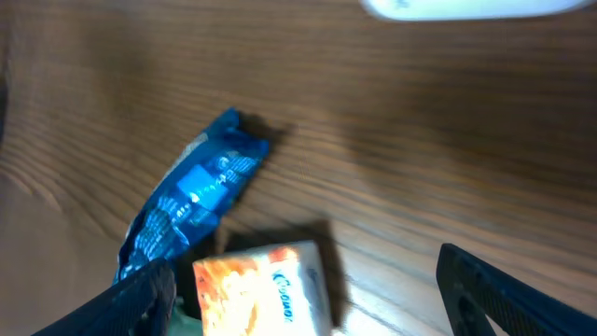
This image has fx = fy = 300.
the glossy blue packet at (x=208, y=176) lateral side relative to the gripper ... left
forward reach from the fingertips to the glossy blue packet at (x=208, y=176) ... 7 cm
